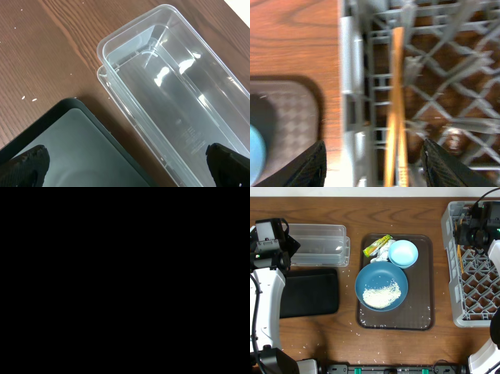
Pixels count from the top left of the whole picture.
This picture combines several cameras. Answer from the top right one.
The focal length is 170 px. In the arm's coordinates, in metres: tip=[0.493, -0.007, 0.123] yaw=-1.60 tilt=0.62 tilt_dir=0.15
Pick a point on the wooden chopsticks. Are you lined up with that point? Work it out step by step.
Wooden chopsticks: at (396, 104)
Spot straight below the gripper: (383, 137)
Offset right in the image ~ 0.016 m
Offset up in the image ~ 0.036 m
Image right, in the arm's axes = (cos(yaw), sin(yaw)) = (cos(-1.60), sin(-1.60)) = (-0.029, -1.000)
Image up, in the arm's axes = (-sin(yaw), cos(yaw)) = (1.000, -0.029)
Move = offset right * image right + offset up * image up = 0.016 * (-0.029, -1.000) + 0.036 * (1.000, -0.029) = (0.036, -0.017) m
Target = tip + move = (0.493, -0.007) + (0.036, -0.017) = (0.529, -0.024) m
Distance to move = sqrt(0.036**2 + (-0.017)**2) = 0.040 m
Lined up (within 0.02 m)? 0.040 >= 0.02, so no
